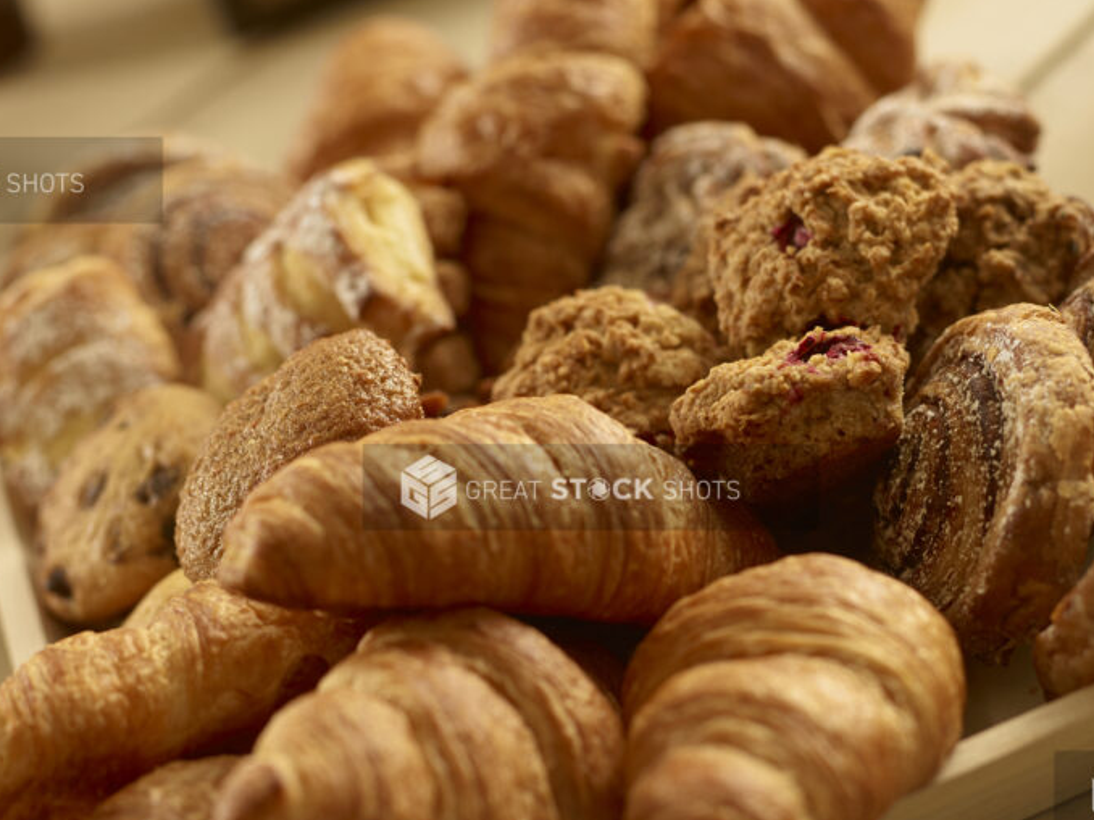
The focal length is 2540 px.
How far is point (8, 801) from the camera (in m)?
0.618
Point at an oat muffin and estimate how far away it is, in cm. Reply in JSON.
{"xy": [828, 247], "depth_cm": 67.7}
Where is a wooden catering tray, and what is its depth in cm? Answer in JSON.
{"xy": [973, 798], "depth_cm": 60.4}
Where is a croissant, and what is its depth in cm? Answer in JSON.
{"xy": [489, 518], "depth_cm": 59.8}
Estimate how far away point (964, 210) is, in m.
0.709
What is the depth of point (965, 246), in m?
0.709
